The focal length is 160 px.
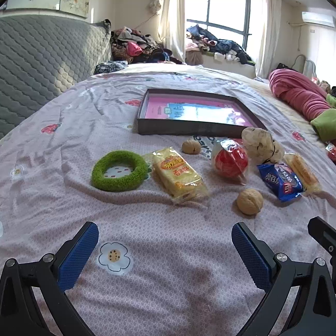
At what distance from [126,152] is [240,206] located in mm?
176

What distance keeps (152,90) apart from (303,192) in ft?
1.593

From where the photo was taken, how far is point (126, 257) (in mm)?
132

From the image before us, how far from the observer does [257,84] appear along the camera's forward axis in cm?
108.3

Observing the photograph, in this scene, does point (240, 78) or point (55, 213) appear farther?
point (240, 78)

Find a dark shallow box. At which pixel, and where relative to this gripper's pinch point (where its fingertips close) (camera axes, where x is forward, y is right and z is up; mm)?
(142, 130), offset (192, -50, 120)

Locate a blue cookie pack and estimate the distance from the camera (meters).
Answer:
[281, 181], 0.193 meters

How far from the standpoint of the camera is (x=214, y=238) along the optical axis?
14.8cm

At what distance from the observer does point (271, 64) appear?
2.129m

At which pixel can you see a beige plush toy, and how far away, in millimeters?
(262, 147), 241 millimeters

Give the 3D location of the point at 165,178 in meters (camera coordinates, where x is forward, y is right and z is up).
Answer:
(0.198, -0.003, -0.012)

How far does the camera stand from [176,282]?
0.116 meters

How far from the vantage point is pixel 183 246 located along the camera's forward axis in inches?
5.60

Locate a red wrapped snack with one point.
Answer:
(231, 160)

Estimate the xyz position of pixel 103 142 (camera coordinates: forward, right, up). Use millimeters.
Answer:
(282, -122, 50)

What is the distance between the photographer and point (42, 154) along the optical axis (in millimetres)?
246

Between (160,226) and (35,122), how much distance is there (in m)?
0.474

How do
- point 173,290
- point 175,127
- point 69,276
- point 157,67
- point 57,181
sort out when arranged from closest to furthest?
1. point 69,276
2. point 173,290
3. point 57,181
4. point 175,127
5. point 157,67

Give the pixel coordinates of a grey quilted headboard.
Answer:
[18, 70]

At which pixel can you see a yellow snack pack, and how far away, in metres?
(178,175), 0.198 metres

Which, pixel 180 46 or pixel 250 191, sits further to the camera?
pixel 180 46

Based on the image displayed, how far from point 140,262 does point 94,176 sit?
0.408 ft

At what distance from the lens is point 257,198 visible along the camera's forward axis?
16.7cm
